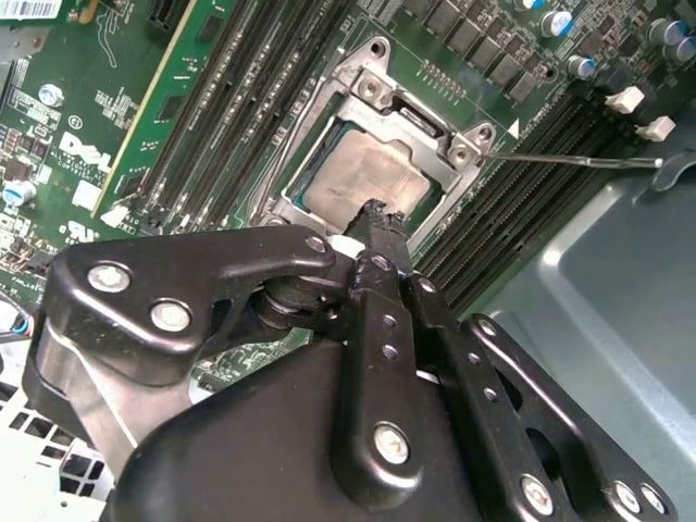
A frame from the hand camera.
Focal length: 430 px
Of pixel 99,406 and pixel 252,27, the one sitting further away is pixel 252,27.
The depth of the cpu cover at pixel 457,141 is 17.5 cm.
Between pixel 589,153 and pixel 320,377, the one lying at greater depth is pixel 589,153.
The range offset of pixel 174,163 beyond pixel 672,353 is 3.2 cm.
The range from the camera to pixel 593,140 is 18.1 cm.
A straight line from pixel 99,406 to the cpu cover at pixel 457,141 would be 15.4 cm long.
